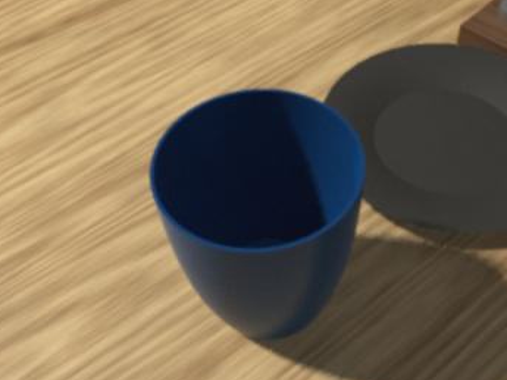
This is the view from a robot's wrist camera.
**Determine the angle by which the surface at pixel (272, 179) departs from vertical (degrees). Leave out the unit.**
8

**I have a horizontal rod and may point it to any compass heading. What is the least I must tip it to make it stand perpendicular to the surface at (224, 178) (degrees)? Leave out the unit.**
6

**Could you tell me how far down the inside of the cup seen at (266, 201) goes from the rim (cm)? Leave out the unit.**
10.8

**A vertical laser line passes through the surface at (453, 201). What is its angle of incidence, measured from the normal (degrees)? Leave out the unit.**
22

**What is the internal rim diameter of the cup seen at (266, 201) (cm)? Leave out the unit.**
9.1

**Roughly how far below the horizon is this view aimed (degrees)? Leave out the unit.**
51

